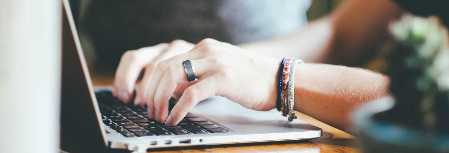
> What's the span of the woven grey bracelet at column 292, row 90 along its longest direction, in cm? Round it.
That's around 7 cm.
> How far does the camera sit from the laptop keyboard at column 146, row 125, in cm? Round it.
Close to 64 cm.
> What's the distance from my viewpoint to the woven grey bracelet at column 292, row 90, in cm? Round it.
69 cm.
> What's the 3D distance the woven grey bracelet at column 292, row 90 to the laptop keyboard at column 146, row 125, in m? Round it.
0.17 m or so.
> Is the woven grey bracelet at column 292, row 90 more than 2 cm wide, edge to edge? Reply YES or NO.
NO
